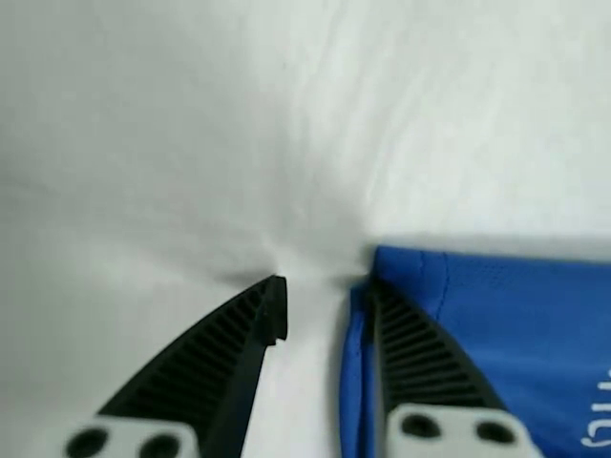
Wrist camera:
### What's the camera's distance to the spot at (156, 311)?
Estimated at 13.4 cm.

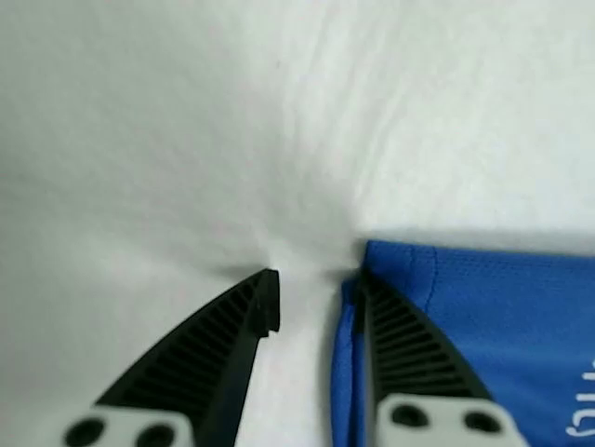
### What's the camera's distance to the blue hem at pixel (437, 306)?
Estimated at 12.9 cm.

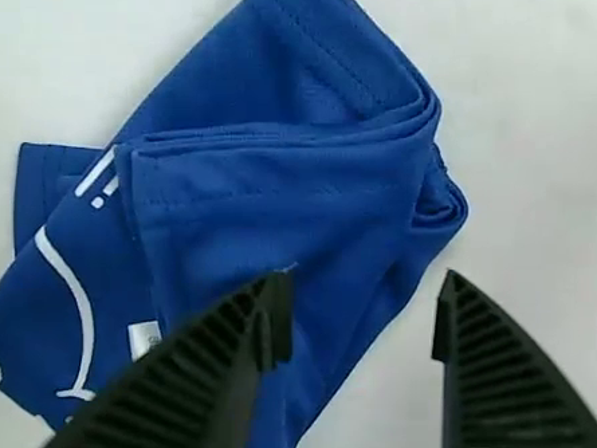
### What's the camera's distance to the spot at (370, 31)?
Estimated at 15.6 cm.

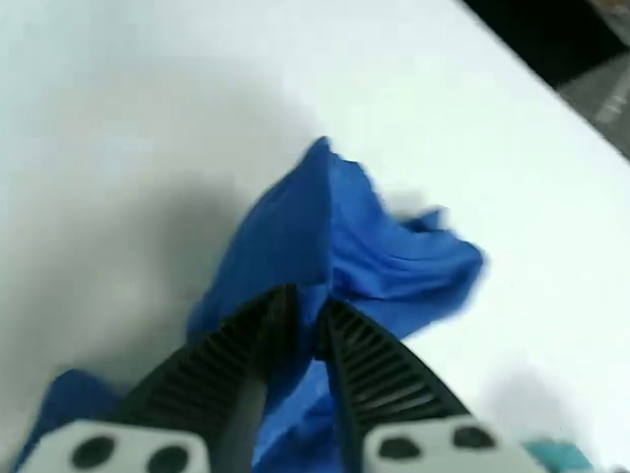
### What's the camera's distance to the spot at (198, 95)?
Estimated at 30.6 cm.

